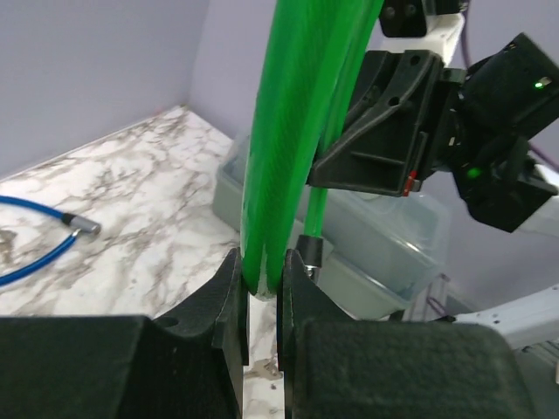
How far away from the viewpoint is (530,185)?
30.7 centimetres

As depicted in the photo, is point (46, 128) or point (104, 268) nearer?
point (104, 268)

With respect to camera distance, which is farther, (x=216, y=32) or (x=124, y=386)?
(x=216, y=32)

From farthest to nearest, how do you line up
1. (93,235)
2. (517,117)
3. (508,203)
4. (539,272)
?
(539,272), (93,235), (508,203), (517,117)

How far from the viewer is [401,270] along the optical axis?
0.573 m

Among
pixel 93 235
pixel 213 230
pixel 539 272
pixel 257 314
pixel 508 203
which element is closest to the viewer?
pixel 257 314

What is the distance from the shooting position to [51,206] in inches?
22.82

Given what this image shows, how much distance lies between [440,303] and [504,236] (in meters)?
0.204

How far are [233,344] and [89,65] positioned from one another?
69.5cm

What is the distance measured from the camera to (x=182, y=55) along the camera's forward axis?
804mm

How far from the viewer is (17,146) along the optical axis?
57.5 cm

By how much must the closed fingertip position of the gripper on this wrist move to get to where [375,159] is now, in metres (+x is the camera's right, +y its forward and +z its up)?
(0.071, 0.086, 0.056)

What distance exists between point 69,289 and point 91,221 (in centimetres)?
11.6

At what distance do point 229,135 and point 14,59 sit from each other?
0.510 m

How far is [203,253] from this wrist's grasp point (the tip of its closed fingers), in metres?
0.510

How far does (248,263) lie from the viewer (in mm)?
110

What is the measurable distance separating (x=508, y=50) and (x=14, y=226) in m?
0.675

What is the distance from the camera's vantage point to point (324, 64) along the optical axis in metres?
0.068

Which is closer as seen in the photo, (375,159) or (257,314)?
(257,314)

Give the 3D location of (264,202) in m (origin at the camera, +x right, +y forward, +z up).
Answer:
(-0.005, 0.090, 0.003)

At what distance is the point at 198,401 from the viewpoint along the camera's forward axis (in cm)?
5.2

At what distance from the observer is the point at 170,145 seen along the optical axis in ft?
2.614

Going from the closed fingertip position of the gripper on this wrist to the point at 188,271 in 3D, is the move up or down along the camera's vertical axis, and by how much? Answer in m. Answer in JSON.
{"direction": "down", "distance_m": 0.083}

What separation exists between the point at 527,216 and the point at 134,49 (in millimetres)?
708

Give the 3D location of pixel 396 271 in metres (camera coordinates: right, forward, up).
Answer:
(0.193, 0.579, -0.098)

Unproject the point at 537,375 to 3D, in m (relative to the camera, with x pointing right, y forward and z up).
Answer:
(0.571, 0.758, -0.363)

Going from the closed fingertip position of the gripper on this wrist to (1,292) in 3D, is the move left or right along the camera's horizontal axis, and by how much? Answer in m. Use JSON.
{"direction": "left", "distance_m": 0.381}
